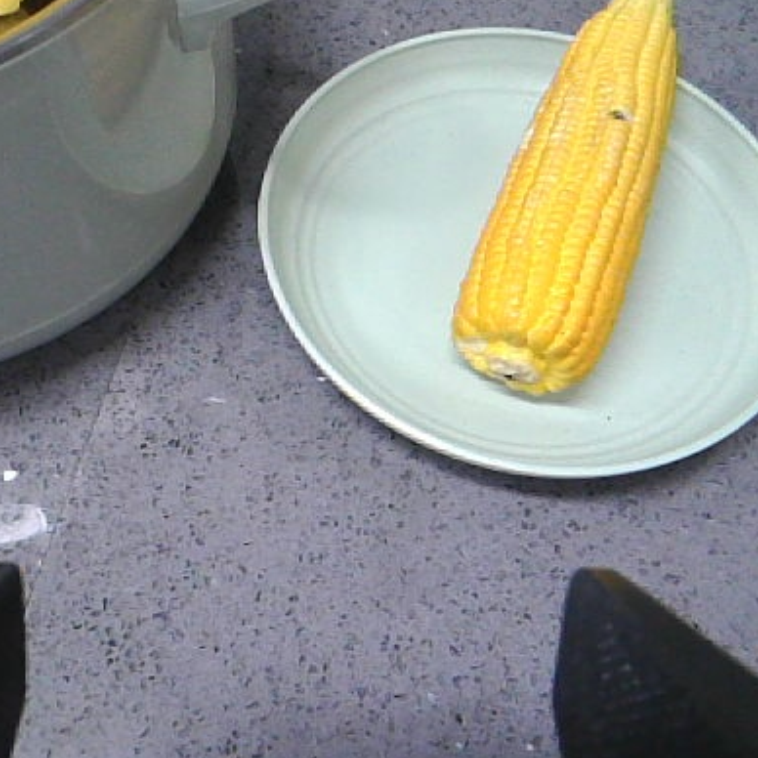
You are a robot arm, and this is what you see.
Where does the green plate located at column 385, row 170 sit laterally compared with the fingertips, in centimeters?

right 3.5 cm

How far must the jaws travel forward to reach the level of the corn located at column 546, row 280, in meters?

0.198 m

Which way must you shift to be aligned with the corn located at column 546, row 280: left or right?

right

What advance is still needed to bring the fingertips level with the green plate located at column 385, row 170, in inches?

11.1 in

